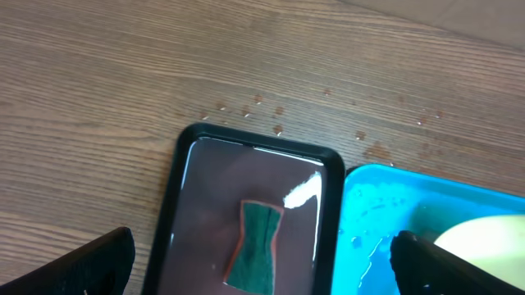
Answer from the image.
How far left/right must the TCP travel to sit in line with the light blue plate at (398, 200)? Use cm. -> Should be 17.1 cm to the right.
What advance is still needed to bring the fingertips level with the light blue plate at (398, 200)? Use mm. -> 201 mm in the pointing direction.
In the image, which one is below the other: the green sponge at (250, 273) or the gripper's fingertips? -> The green sponge at (250, 273) appears below the gripper's fingertips in the image.
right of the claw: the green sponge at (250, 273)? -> no
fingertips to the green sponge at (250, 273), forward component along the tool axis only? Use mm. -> 120 mm in the pointing direction.
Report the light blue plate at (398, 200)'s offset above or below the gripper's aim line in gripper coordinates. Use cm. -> Shift 13.5 cm down.
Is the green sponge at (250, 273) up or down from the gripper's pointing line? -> It's down in the gripper's frame.
